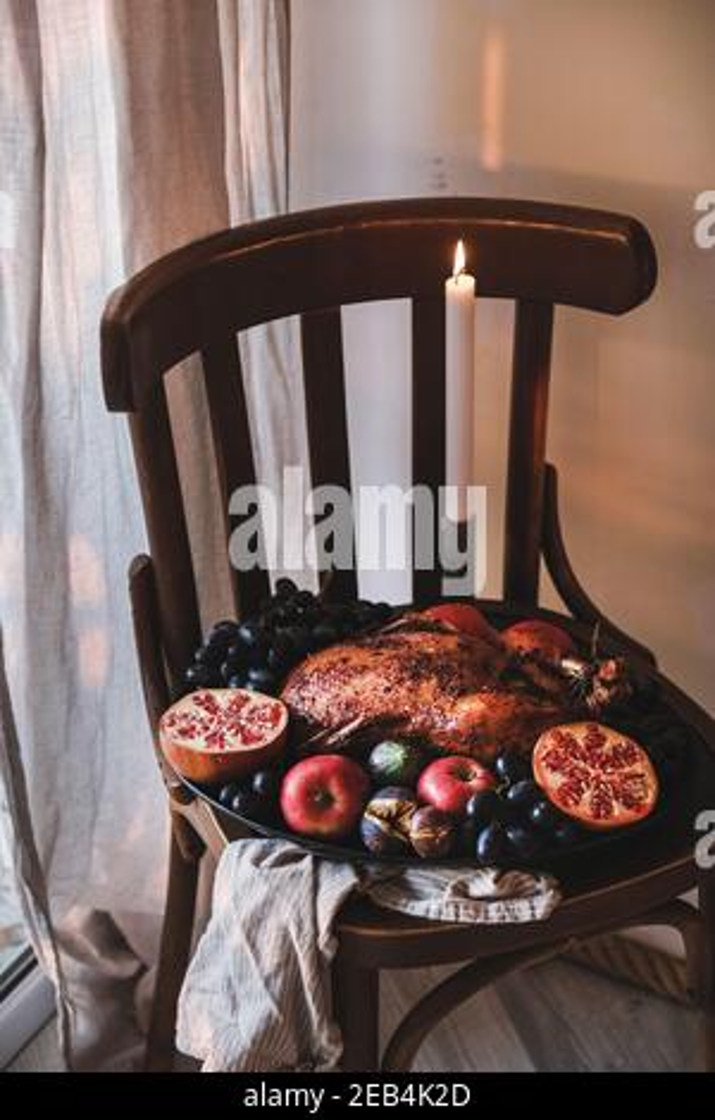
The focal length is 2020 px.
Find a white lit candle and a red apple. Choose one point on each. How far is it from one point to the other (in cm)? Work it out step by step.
White lit candle: at (458, 380), depth ≈ 149.5 cm
Red apple: at (325, 797), depth ≈ 140.6 cm
Gap across the image ≈ 31.4 cm
Depth gap = 149.5 - 140.6 = 8.9 cm
Total distance = sqrt(gap across the image^2 + depth gap^2) = sqrt(31.4^2 + 8.9^2) = 32.6 cm
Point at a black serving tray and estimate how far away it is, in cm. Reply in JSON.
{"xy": [551, 856], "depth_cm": 137.0}
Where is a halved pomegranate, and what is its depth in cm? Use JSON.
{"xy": [222, 732], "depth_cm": 145.7}
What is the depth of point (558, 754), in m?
1.420
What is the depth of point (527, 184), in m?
1.724
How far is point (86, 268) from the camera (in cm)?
160.0
